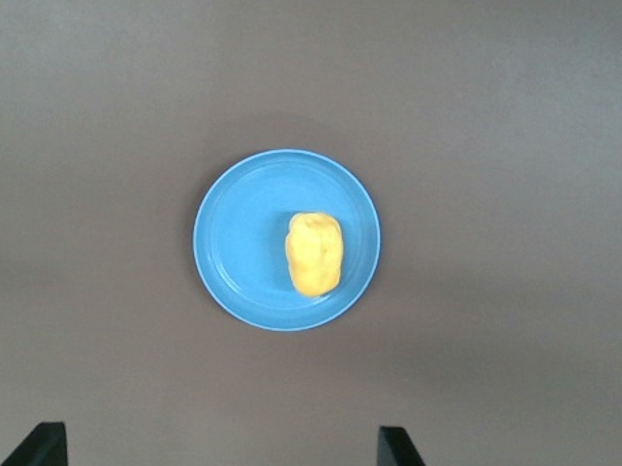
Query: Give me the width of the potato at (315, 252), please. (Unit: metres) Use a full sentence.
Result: For the potato at (315, 252), the width is 0.059 m.
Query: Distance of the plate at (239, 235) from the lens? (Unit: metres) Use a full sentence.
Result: The plate at (239, 235) lies at roughly 0.575 m from the camera.
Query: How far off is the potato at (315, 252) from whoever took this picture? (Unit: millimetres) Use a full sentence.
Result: The camera sees the potato at (315, 252) at a depth of 529 mm.
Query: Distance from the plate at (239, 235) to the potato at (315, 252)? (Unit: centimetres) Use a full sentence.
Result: Measured in 3D, the distance from the potato at (315, 252) to the plate at (239, 235) is 9.2 cm.
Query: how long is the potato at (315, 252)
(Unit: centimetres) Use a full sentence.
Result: The longest visible dimension of the potato at (315, 252) is 8.7 cm.
